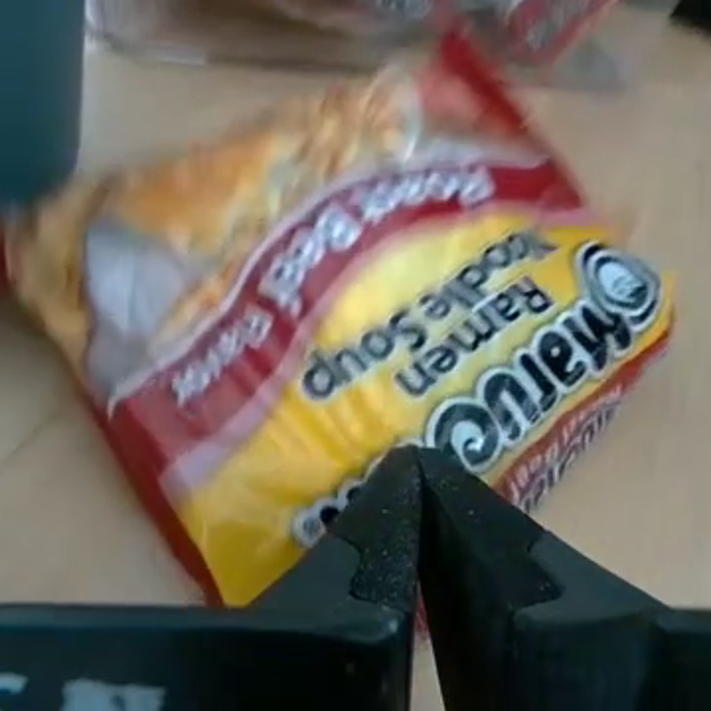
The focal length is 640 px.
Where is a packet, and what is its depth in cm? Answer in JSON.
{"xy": [338, 289], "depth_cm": 12.6}
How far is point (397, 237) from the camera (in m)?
0.13
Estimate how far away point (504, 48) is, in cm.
27.7
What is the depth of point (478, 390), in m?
0.12
